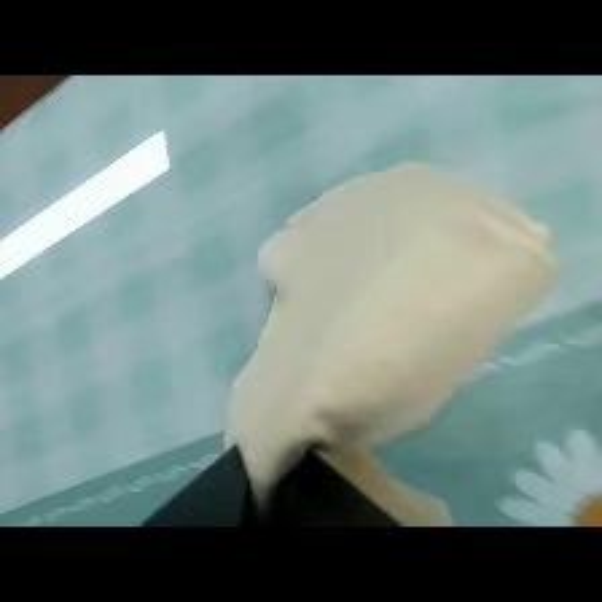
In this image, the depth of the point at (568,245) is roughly 35.7cm.
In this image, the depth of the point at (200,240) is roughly 49.6cm.
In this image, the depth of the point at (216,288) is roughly 48.4cm.
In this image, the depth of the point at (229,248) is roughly 48.1cm.
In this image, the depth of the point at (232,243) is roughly 48.0cm.
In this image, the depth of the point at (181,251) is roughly 50.5cm.
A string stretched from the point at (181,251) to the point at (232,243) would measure 5.0cm.
